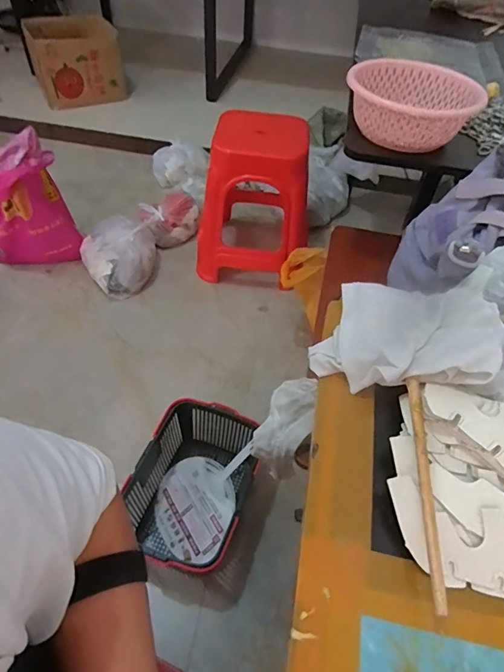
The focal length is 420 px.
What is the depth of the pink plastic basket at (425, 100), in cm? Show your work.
Opposite edges: (345, 77), (486, 105)
Physical size: about 25.4 cm
Size in the image = sqrt((486 - 345)^2 + (105 - 77)^2) = 144 px
Depth = focal length * physical size / size in the image = 420 * 25.4 / 144 = 74.1 cm
